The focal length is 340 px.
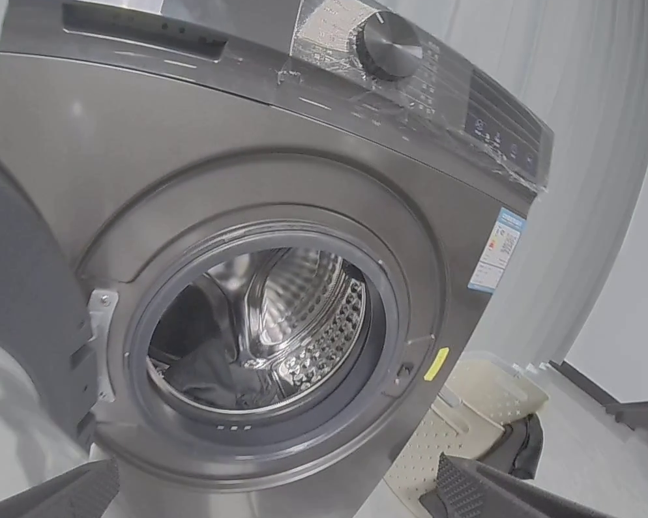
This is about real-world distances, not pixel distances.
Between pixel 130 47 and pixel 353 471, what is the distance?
632mm

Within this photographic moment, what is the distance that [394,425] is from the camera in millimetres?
502

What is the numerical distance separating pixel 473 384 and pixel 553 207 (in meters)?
0.944

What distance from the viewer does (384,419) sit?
19.12 inches

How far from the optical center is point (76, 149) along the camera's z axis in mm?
209

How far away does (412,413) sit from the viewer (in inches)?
20.04

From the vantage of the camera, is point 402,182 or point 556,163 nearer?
point 402,182

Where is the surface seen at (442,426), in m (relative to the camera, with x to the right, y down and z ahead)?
(0.273, 0.365, 0.693)

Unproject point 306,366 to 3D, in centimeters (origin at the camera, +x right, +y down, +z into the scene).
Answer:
(-2.8, 18.1, 55.5)

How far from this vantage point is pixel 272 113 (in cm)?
26.0

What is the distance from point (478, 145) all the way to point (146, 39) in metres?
0.323

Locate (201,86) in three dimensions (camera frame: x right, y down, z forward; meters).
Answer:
(-0.088, -0.131, 0.231)

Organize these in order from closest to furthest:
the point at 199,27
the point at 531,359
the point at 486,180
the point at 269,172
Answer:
the point at 199,27 < the point at 269,172 < the point at 486,180 < the point at 531,359

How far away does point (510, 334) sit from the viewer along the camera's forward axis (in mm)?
1677

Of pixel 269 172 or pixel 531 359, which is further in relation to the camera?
pixel 531 359

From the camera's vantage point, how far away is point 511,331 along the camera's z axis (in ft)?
5.460

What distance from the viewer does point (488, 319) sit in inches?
59.26

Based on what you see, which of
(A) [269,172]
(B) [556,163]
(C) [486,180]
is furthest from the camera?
(B) [556,163]

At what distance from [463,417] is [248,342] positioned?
19.03 inches

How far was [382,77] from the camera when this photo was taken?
27.5 cm

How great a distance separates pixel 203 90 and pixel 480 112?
0.279m

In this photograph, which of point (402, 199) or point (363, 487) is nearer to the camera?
point (402, 199)

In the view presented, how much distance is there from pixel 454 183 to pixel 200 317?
19.31 inches
